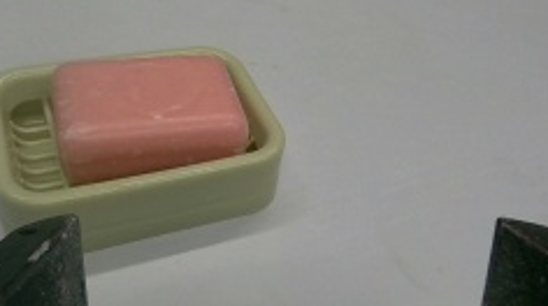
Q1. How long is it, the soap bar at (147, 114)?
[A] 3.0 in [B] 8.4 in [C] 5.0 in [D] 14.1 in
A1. [A]

